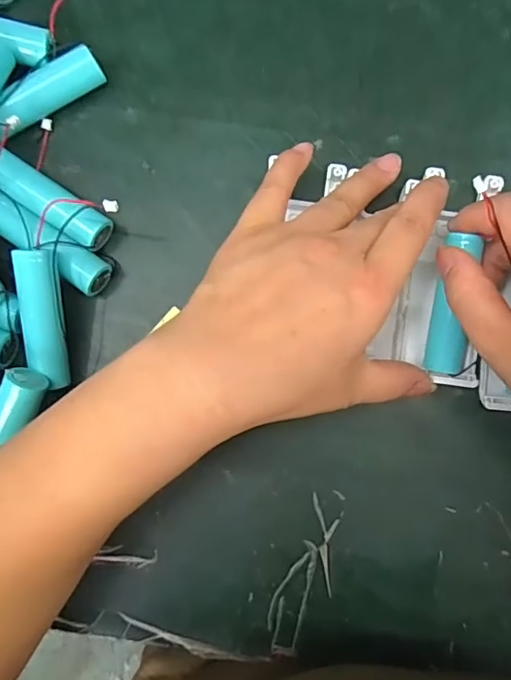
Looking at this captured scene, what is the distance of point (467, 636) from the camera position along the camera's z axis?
0.242 metres

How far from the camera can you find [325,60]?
0.262 meters

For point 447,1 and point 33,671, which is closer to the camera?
point 447,1

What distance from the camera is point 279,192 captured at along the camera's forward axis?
0.719 feet

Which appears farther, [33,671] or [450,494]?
[33,671]

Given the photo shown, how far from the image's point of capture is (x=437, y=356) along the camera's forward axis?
0.235 m

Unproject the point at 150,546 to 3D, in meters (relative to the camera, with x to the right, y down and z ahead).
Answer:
(-0.052, 0.104, 0.253)

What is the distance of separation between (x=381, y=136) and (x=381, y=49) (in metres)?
0.048

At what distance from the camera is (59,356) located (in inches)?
9.62

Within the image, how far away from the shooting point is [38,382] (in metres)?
0.234

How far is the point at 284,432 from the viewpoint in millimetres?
253

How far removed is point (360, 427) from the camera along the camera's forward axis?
25.1 cm

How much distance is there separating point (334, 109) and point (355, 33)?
42 mm

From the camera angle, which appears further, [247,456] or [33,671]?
[33,671]

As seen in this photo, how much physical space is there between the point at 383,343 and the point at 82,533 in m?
0.160

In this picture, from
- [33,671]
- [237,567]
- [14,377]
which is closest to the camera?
[14,377]

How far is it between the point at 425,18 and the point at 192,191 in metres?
0.152

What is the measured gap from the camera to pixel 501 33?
0.256 m

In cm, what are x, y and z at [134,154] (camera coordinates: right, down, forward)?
(-6.1, -9.5, 26.6)

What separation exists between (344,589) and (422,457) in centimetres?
7.7

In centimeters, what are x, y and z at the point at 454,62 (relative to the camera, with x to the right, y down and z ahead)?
(10.5, -14.5, 25.8)

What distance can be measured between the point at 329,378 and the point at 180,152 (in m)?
0.149

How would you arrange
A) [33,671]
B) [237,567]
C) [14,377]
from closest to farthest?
[14,377]
[237,567]
[33,671]
